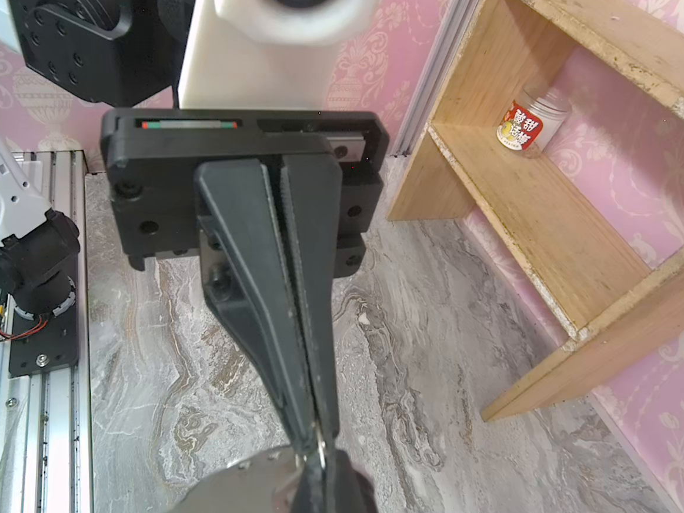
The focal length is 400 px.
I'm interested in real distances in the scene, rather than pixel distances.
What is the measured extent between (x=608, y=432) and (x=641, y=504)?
0.300 ft

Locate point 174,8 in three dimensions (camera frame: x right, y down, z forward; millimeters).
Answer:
(-73, -101, 166)

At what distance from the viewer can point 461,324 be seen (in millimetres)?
699

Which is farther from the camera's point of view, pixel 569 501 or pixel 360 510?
pixel 569 501

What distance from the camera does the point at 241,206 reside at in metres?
0.116

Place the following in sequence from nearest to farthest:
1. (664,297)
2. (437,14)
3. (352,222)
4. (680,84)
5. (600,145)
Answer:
(352,222)
(680,84)
(664,297)
(600,145)
(437,14)

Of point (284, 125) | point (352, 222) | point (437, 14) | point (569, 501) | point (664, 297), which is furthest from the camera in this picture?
point (437, 14)

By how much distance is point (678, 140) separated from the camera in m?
0.547

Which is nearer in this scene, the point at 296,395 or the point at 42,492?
the point at 296,395

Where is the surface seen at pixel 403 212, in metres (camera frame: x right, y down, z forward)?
(0.125, -0.085, 0.814)

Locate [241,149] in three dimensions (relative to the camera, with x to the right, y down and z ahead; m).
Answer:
(-0.033, -0.033, 0.126)

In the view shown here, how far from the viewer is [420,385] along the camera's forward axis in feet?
1.976

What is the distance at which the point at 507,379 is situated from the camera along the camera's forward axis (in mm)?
651

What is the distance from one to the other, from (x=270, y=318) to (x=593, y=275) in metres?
0.529

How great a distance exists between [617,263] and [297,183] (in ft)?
1.866

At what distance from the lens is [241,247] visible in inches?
4.42

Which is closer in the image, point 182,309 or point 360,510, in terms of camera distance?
point 360,510

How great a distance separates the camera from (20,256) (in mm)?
407

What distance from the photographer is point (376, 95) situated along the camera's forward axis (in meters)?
0.901

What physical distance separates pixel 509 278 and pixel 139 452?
69.0cm

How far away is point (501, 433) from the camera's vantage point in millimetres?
589

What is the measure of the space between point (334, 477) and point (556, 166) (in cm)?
72.2

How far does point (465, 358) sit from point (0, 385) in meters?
0.633
